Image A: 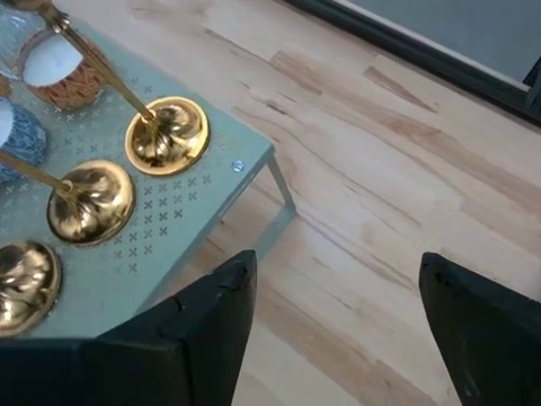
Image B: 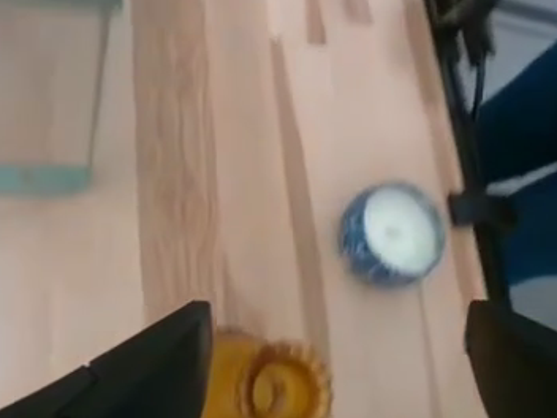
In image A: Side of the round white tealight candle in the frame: left.
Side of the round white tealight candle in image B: right.
